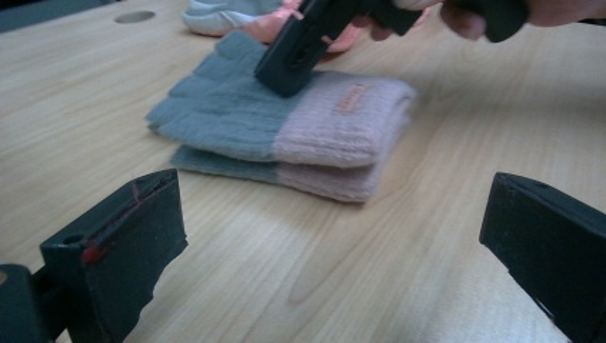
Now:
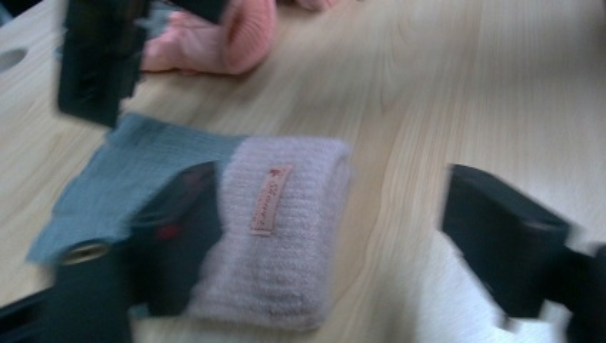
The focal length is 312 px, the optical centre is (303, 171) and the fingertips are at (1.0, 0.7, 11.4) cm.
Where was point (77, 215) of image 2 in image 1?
[188, 98]
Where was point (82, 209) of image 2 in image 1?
[193, 94]
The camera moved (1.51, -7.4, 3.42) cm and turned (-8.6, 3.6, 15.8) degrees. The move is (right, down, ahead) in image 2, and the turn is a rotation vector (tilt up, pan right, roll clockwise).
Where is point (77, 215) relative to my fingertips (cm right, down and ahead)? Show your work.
In image 1: (188, 98)
Lens distortion: small
Without the rotation = (188, 98) rotated by (8.6, -3.6, -15.8) degrees = (137, 84)
Shift in y = 84 − 215 = -131 px
Pixels from centre = 84 − 171 = -87 px
Depth = (focal length × move down − pixels from centre × move ahead) ÷ shift = (312 × (-7.4) − (-87) × 3.42) ÷ (-131) = (-2308.8 − (-297.54)) ÷ (-131) = -2011.26 ÷ (-131) = 15.4 cm
Right of the camera = (x − centre x) × depth ÷ focal length = (77 − 303) × 15.4 ÷ 312 = -11.2 cm
Down from the camera = (y − centre y) × depth ÷ focal length = (215 − 171) × 15.4 ÷ 312 = 2.2 cm
From the fingertips = (right, down, depth) − fingertips = (-11.2, 2.2, 15.4) − (1.0, 0.7, 11.4) = (-12.2, 1.5, 4.0) cm
Would closing now pinch that exact spot? no
